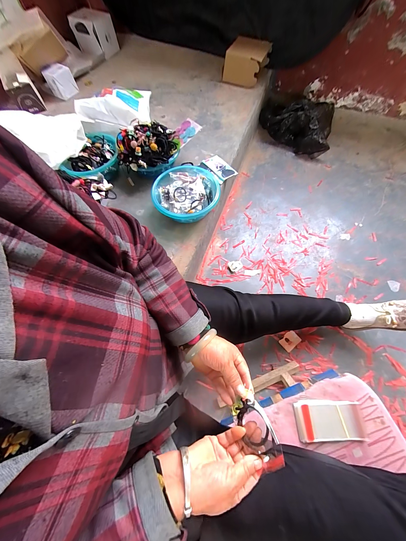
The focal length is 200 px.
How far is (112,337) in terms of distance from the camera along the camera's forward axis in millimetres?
213

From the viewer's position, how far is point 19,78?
3.121 feet

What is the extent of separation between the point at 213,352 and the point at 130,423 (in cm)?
15.2

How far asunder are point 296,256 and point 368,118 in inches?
43.73

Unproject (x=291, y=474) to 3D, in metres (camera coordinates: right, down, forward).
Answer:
(0.143, 0.332, 0.325)

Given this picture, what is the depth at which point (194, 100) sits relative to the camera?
968 mm

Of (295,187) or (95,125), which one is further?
(295,187)

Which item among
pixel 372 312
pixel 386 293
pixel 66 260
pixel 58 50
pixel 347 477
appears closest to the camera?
pixel 66 260

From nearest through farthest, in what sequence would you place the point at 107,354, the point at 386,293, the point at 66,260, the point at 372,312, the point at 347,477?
the point at 66,260 → the point at 107,354 → the point at 347,477 → the point at 372,312 → the point at 386,293

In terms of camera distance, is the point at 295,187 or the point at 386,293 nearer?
the point at 386,293

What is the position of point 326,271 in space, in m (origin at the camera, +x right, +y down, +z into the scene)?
(0.509, 0.004, 0.827)

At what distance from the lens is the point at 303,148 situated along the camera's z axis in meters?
1.073

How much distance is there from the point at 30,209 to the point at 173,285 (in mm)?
226

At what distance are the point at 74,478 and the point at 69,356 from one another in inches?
4.23

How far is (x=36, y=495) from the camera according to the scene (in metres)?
0.152

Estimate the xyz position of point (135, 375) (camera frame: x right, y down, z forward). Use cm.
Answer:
(-7.8, 12.2, 23.3)

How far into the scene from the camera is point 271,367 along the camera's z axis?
68.5cm

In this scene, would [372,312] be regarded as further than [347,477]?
Yes

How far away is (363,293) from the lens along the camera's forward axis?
78.4cm

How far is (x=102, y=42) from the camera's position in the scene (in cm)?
135.1

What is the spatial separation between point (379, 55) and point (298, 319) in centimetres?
143.2

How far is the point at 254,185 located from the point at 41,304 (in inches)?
41.92

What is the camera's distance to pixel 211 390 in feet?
2.157
